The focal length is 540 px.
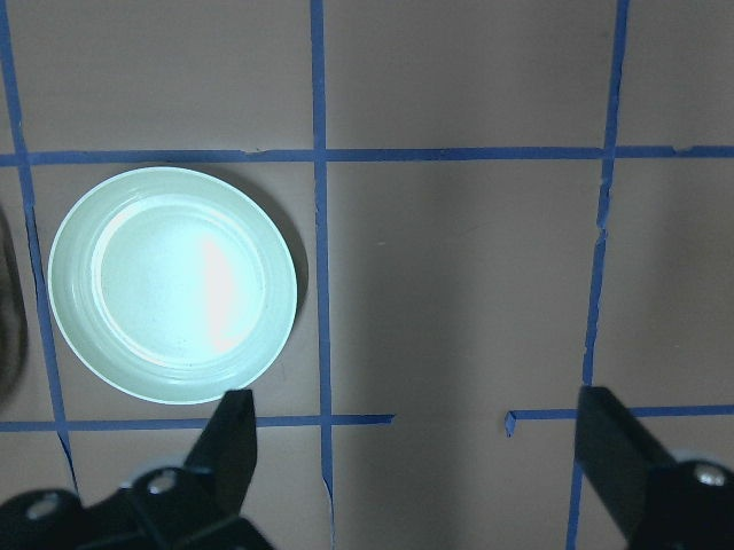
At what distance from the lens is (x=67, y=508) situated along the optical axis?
95mm

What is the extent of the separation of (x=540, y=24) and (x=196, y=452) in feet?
1.368

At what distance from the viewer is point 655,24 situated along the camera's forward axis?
1.382 ft

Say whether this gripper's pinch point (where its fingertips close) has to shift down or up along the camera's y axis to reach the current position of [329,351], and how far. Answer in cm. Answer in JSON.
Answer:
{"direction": "down", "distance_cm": 3.1}

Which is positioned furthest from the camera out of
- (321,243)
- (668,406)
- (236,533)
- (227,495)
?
(668,406)

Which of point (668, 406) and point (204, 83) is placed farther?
point (668, 406)

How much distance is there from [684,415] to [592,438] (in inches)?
17.43

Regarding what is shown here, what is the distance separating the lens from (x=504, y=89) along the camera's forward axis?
0.428 m

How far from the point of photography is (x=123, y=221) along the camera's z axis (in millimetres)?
435

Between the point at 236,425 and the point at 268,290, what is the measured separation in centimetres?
32.9

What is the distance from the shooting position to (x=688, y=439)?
0.508 metres

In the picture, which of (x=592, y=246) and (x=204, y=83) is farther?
(x=592, y=246)

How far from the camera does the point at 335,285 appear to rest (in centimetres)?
46.0

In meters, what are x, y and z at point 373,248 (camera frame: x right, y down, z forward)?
(-0.003, -0.021, 0.454)

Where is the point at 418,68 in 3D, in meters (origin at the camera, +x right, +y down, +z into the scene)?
(0.033, -0.161, 0.422)

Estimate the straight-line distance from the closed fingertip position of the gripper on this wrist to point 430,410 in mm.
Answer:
345

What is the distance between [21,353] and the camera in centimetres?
46.4

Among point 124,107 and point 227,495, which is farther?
point 124,107

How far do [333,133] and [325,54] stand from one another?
6.0cm

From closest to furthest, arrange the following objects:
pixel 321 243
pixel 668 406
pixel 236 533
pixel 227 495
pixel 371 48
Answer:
pixel 236 533
pixel 227 495
pixel 371 48
pixel 321 243
pixel 668 406

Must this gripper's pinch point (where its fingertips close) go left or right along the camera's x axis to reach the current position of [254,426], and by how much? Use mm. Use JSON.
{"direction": "left", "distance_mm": 45}

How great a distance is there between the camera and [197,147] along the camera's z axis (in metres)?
0.429

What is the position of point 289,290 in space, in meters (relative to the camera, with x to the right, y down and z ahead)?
(-0.072, 0.015, 0.444)

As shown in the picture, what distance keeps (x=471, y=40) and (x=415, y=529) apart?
0.445 meters

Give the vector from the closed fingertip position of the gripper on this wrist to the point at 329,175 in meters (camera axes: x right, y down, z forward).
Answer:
(-0.050, -0.118, 0.279)

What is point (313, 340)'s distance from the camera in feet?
1.545

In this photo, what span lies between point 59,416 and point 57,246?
0.161 metres
